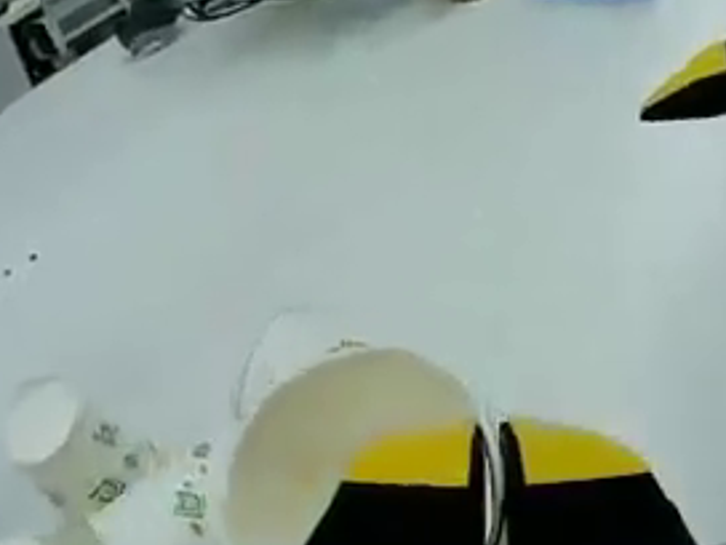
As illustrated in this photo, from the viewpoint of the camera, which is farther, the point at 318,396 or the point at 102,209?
the point at 102,209

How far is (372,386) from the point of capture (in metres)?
0.14

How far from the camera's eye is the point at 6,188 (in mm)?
633

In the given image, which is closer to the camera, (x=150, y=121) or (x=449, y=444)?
(x=449, y=444)

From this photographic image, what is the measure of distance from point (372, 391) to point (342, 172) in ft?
1.10

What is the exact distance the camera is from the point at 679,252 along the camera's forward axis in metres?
0.30

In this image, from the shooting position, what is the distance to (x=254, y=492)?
0.446 ft

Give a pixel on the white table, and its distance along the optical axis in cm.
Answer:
(420, 185), 41.9 cm

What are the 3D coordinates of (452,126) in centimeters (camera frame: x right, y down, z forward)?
(7.6, -12.5, 46.9)

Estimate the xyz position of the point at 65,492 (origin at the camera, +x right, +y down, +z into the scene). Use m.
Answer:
(-0.140, 0.106, 0.220)

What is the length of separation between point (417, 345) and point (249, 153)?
29.2 cm

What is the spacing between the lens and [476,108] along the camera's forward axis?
0.48 metres

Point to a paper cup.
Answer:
(345, 452)

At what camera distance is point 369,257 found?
37.7cm

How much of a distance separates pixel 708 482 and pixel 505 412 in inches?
4.13

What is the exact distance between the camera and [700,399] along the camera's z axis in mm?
236

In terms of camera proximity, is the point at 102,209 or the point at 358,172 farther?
the point at 102,209

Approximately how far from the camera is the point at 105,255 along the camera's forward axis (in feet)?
1.52

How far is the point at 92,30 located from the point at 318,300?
2868 millimetres
